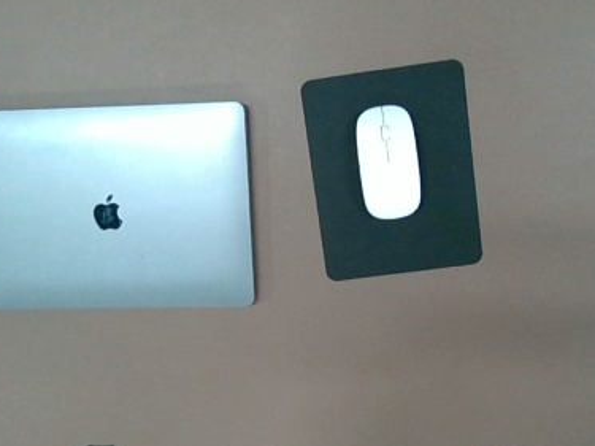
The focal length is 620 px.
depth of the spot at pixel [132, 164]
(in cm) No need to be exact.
about 65 cm
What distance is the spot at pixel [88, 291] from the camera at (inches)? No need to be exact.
about 26 in
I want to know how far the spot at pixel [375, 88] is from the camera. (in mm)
about 621 mm
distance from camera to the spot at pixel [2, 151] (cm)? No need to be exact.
about 66 cm
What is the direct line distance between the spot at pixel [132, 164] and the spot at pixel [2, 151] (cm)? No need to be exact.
about 14 cm
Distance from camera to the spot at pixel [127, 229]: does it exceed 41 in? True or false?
false
